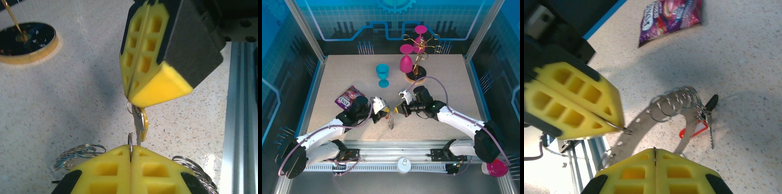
the camera and the yellow-headed key at column 144, row 121 less than 25 cm apart?
yes
distance from the yellow-headed key at column 144, row 121 to the point at column 167, row 14?
7.0 cm
Where along the depth axis is the point at column 76, row 99, counting from the camera?
30.3 cm
Need to know the nearer one: the point at column 167, row 14 or the point at column 11, row 172.
the point at column 167, row 14
Tell me the distance from the viewpoint to the point at column 80, row 59.
37.4 cm
Quick one: depth of the point at column 28, row 114?
28.0 cm
For this image, determine the depth of the point at column 69, row 54.
38.6 cm
